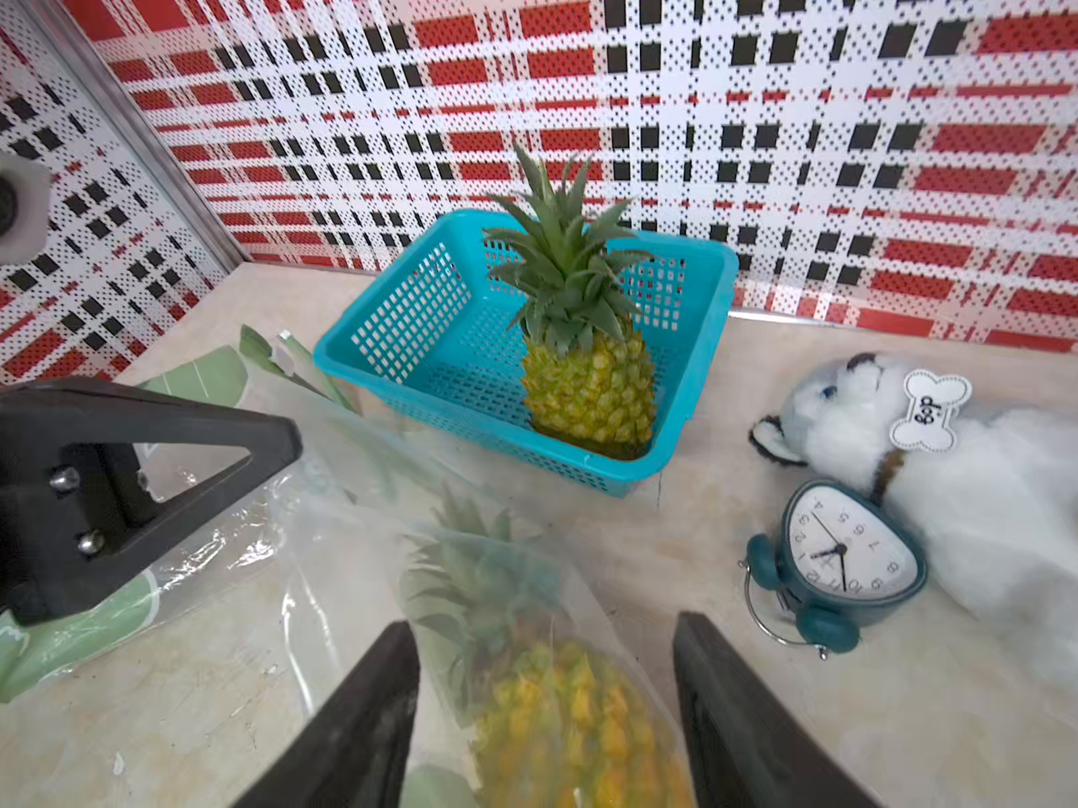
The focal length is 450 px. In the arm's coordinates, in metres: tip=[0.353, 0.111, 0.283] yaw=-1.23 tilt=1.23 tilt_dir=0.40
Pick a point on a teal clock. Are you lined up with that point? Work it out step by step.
Teal clock: pixel (844, 567)
Spot straight below the gripper: (606, 792)
Error right in the picture ≈ 0.170 m
Error up in the picture ≈ 0.105 m
Picture right, in the arm's axes = (cos(yaw), sin(yaw)) = (cos(-1.23), sin(-1.23)) = (0.334, -0.942)
Picture up, in the arm's axes = (-sin(yaw), cos(yaw)) = (0.942, 0.334)
Move = error right × picture right + error up × picture up = 0.170 × (0.334, -0.942) + 0.105 × (0.942, 0.334) = (0.156, -0.125) m
Target = tip + move = (0.353, 0.111) + (0.156, -0.125) = (0.509, -0.014) m
Distance to move = √(0.156² + (-0.125)²) = 0.200 m
Lined up (within 0.02 m)? 0.200 ≥ 0.02, so no
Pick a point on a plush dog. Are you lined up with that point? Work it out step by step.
Plush dog: pixel (1042, 514)
Spot straight below the gripper: (606, 792)
Error right in the picture ≈ 0.262 m
Error up in the picture ≈ 0.107 m
Picture right, in the arm's axes = (cos(yaw), sin(yaw)) = (cos(-1.23), sin(-1.23)) = (0.334, -0.942)
Picture up, in the arm's axes = (-sin(yaw), cos(yaw)) = (0.942, 0.334)
Move = error right × picture right + error up × picture up = 0.262 × (0.334, -0.942) + 0.107 × (0.942, 0.334) = (0.188, -0.211) m
Target = tip + move = (0.353, 0.111) + (0.188, -0.211) = (0.541, -0.100) m
Distance to move = √(0.188² + (-0.211)²) = 0.283 m
Lined up (within 0.02 m)? 0.283 ≥ 0.02, so no
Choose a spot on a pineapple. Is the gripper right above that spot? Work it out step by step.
Pineapple: pixel (588, 365)
Spot straight below the gripper: (606, 792)
Error right in the picture ≈ 0.012 m (measured parallel to the ground, though from here the point appears left of the landing spot)
Error up in the picture ≈ 0.211 m
Picture right, in the arm's axes = (cos(yaw), sin(yaw)) = (cos(-1.23), sin(-1.23)) = (0.334, -0.942)
Picture up, in the arm's axes = (-sin(yaw), cos(yaw)) = (0.942, 0.334)
Move = error right × picture right + error up × picture up = 0.012 × (0.334, -0.942) + 0.211 × (0.942, 0.334) = (0.203, 0.059) m
Target = tip + move = (0.353, 0.111) + (0.203, 0.059) = (0.556, 0.170) m
Distance to move = √(0.203² + 0.059²) = 0.211 m
Lined up (within 0.02 m)? 0.211 ≥ 0.02, so no
